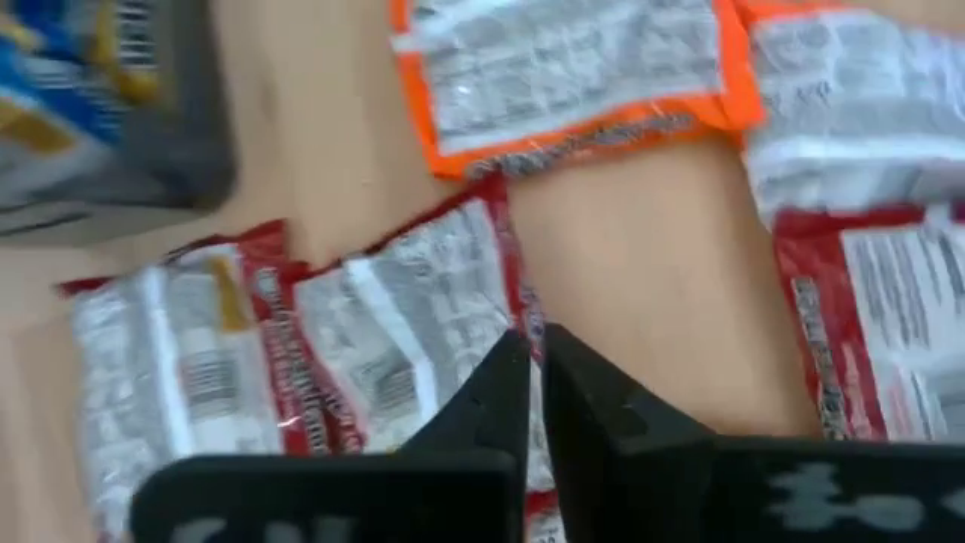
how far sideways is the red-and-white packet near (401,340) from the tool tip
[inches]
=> From here, 1.7in to the left.
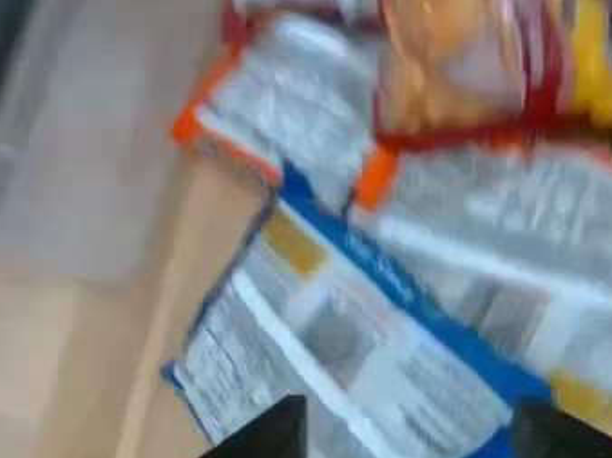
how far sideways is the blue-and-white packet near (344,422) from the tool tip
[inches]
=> From here, 0.5in to the left.
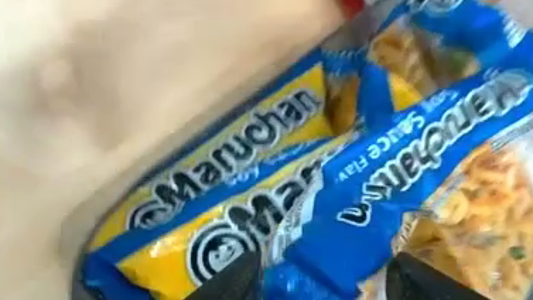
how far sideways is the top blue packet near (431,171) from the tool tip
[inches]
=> From here, 1.4in to the right.
